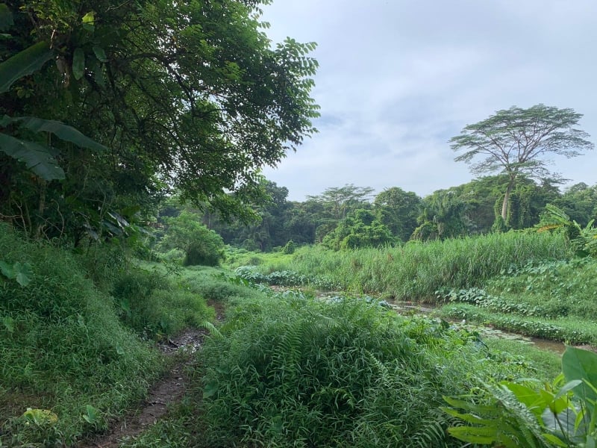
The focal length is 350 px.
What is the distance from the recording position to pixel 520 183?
23250mm

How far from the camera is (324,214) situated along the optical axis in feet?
129

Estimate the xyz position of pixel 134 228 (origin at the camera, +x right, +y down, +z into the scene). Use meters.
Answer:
(-3.20, 0.09, 6.84)

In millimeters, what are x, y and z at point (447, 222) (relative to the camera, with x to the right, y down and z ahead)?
(8842, -66, 20812)

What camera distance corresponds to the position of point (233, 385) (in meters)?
3.21

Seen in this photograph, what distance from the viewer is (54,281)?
388cm

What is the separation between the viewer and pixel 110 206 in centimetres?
602

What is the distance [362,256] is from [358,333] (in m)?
13.1

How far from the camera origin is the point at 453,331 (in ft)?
15.7

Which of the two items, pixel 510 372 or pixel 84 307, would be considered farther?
pixel 84 307

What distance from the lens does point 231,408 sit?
9.78 ft

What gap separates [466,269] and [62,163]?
12.0 m

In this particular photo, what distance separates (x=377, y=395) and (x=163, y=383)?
2.50 metres

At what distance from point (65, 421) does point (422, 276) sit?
1181cm

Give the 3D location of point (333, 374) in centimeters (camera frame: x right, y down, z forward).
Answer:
(30, 127, 296)

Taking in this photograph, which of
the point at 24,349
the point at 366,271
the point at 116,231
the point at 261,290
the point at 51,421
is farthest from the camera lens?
the point at 366,271

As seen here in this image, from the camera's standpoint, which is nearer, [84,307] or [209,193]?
[84,307]

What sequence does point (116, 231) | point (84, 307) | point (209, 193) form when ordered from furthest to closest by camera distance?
point (209, 193) > point (116, 231) > point (84, 307)

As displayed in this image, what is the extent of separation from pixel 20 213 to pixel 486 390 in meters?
5.86

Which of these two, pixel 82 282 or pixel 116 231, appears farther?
pixel 116 231

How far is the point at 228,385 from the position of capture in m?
3.11

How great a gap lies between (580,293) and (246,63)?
31.9 ft

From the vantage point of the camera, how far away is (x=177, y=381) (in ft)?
13.2
